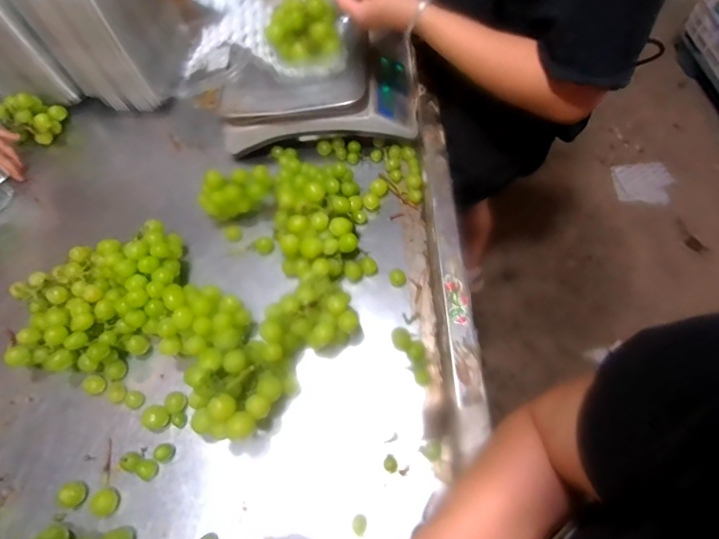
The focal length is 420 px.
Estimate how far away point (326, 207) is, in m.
0.589
